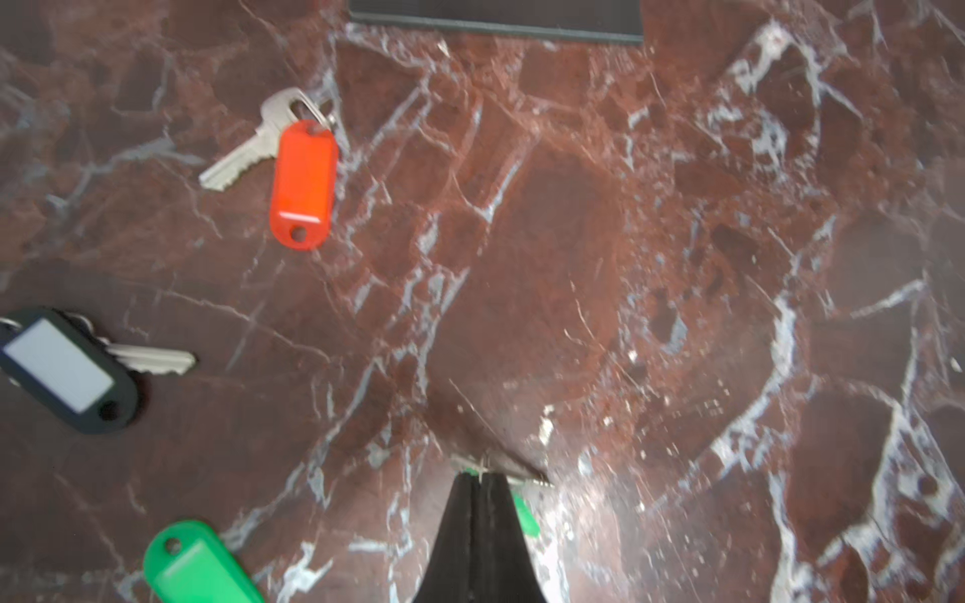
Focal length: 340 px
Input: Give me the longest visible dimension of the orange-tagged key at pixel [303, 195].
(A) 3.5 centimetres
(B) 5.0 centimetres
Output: B
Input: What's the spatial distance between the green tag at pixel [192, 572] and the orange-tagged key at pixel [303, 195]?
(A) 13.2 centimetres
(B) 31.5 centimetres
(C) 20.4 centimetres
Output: A
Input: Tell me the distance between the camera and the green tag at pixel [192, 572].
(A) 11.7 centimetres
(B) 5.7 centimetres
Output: A
